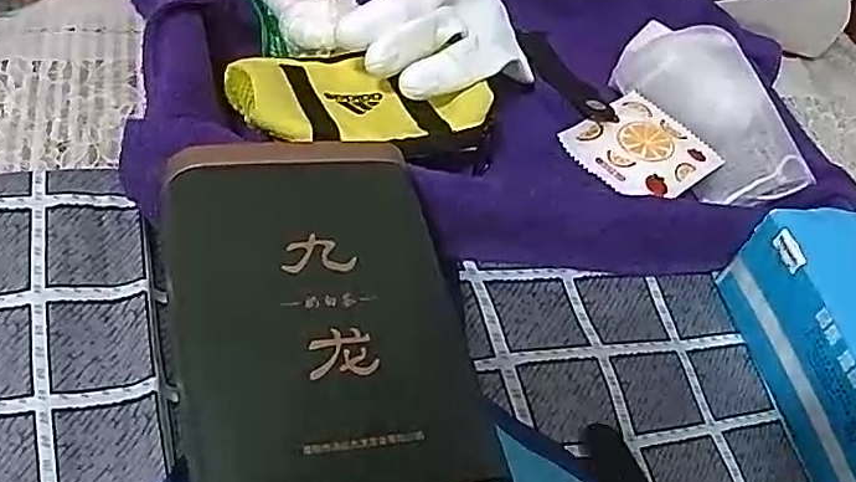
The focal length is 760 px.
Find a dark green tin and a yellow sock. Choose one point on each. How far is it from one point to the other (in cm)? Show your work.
Dark green tin: at (328, 349), depth ≈ 19.6 cm
Yellow sock: at (359, 101), depth ≈ 31.7 cm
Gap across the image ≈ 10.3 cm
Depth gap = 31.7 - 19.6 = 12.1 cm
Straight-line distance = sqrt(gap across the image^2 + depth gap^2) = sqrt(10.3^2 + 12.1^2) = 15.9 cm
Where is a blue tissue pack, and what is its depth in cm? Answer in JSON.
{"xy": [842, 349], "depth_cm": 26.6}
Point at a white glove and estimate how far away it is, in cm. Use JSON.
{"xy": [439, 26], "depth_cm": 31.6}
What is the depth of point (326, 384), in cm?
19.1
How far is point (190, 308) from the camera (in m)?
0.20
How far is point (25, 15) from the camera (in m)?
0.34
